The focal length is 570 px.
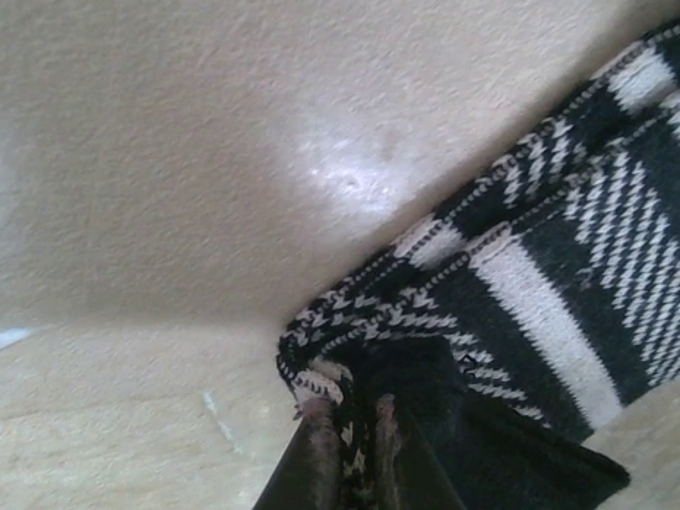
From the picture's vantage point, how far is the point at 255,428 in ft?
0.39

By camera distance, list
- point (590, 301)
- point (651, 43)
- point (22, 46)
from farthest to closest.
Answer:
1. point (590, 301)
2. point (651, 43)
3. point (22, 46)

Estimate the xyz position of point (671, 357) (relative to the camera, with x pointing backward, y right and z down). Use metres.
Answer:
(-0.135, 0.079, 0.024)

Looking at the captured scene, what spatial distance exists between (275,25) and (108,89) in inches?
0.91

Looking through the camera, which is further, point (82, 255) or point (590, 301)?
point (590, 301)

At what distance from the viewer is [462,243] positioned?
0.331 ft

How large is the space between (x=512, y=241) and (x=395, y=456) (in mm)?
44

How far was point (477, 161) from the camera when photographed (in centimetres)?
9.6

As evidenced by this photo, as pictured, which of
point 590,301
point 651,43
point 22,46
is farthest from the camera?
point 590,301

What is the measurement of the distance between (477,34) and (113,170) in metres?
0.06

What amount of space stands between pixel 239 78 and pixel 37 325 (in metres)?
0.05

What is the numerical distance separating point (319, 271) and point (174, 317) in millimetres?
26

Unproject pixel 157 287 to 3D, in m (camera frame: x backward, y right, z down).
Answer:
(-0.093, -0.029, 0.005)

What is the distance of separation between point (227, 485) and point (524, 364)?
0.07 metres

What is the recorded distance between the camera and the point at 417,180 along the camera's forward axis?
3.74 inches

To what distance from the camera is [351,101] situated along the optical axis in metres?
0.08

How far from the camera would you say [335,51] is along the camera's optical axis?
7.8 centimetres

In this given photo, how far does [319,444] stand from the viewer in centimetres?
7.7

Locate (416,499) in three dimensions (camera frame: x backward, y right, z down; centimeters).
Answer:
(-6.4, 0.8, 2.7)

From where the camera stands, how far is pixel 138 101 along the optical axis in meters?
0.07

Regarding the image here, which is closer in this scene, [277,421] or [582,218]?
[582,218]

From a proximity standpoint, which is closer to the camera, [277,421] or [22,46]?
[22,46]

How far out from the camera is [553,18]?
8.5 cm
